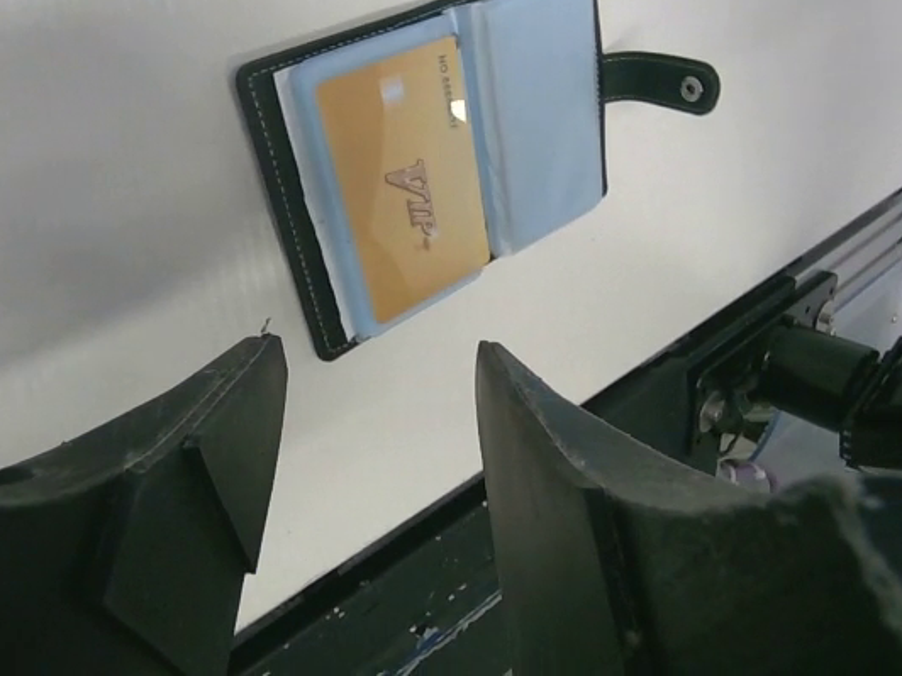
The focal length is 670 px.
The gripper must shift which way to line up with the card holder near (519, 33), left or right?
right
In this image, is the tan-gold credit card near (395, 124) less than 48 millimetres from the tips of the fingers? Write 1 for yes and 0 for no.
0
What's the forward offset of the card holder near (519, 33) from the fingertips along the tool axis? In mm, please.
132
